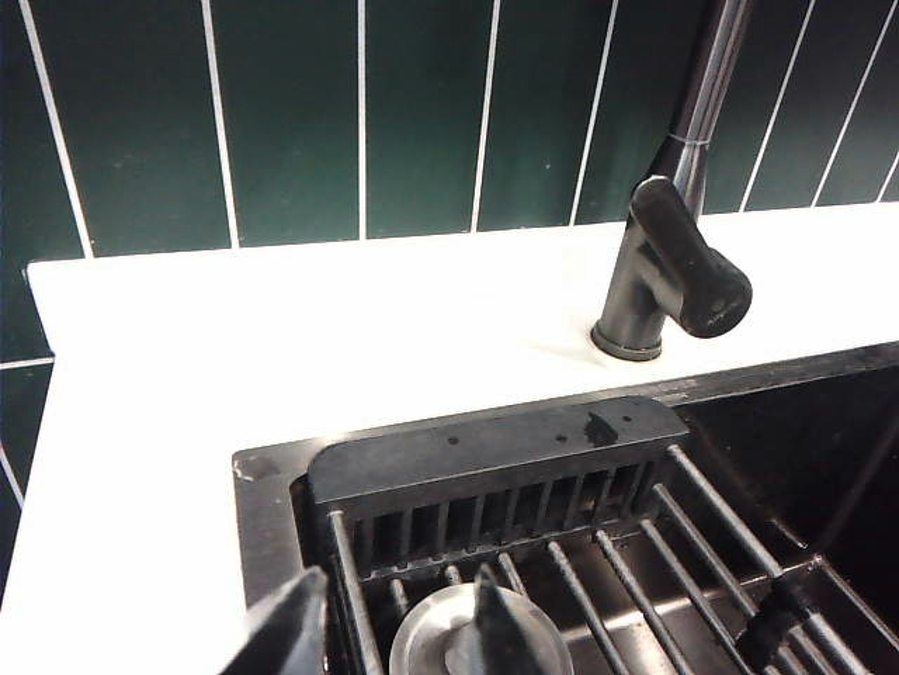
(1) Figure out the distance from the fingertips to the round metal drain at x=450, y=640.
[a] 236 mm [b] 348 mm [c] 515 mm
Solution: a
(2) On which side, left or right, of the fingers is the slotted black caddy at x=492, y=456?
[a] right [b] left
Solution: a
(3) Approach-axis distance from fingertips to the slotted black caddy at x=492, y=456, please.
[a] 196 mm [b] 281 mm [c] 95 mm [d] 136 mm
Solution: a
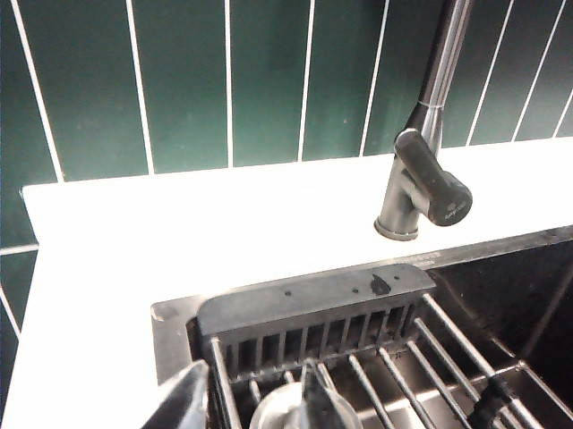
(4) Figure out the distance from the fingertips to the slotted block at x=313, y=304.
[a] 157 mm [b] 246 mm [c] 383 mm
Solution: b
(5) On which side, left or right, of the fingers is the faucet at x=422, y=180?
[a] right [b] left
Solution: a
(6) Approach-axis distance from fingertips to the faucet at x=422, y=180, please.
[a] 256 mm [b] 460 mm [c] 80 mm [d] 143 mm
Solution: a
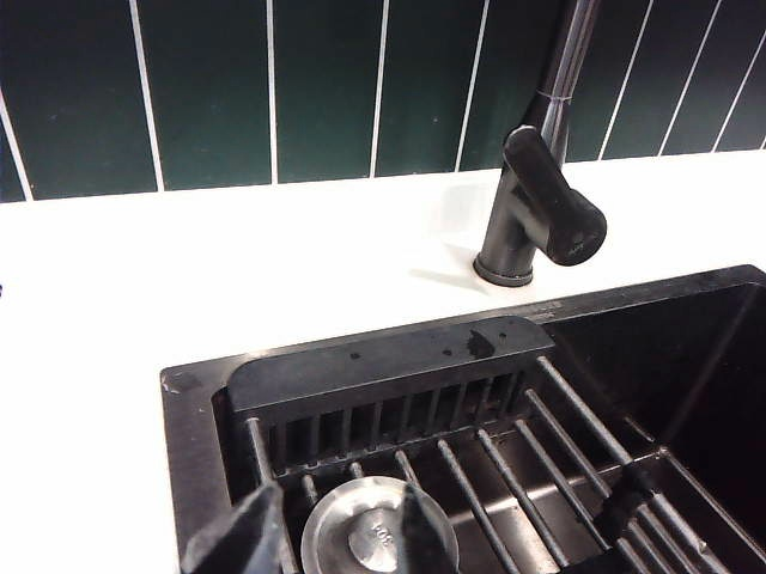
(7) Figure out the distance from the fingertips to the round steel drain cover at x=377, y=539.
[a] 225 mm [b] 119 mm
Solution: a
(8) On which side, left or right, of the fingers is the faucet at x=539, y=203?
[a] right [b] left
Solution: a
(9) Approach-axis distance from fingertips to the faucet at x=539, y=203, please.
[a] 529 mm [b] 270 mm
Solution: b
